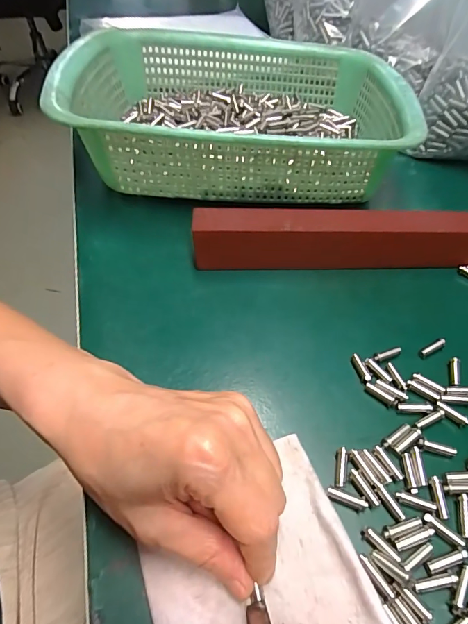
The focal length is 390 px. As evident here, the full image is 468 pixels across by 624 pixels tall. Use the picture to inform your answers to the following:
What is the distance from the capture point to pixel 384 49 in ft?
1.38

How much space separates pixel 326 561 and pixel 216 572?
51mm

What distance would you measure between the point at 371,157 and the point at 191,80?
250 millimetres

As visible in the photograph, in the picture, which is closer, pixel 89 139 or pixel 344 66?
pixel 89 139

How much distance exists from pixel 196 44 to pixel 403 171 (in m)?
0.26

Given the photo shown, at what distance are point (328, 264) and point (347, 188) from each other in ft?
0.26

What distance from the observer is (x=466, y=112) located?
36.8cm

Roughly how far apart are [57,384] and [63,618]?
26.2cm

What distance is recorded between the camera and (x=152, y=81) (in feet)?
1.50

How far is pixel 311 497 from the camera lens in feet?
0.63

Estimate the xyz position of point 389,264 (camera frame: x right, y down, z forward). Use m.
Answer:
(0.127, -0.038, 0.302)

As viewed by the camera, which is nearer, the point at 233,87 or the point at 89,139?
the point at 89,139

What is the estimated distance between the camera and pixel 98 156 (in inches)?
12.65

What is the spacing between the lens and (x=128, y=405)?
0.583ft

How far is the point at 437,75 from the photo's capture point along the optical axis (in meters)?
0.39

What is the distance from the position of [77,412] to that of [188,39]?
411mm

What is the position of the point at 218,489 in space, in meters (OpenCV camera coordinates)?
(-0.004, 0.065, 0.145)

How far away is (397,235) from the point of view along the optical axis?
0.922ft

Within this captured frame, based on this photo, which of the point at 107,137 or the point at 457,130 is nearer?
the point at 107,137

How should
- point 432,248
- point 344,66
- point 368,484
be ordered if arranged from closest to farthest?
point 368,484 → point 432,248 → point 344,66

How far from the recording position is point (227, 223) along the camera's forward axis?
11.14 inches

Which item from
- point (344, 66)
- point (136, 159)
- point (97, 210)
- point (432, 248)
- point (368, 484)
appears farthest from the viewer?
point (344, 66)

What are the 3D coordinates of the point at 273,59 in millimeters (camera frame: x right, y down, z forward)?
(47, -274, 436)
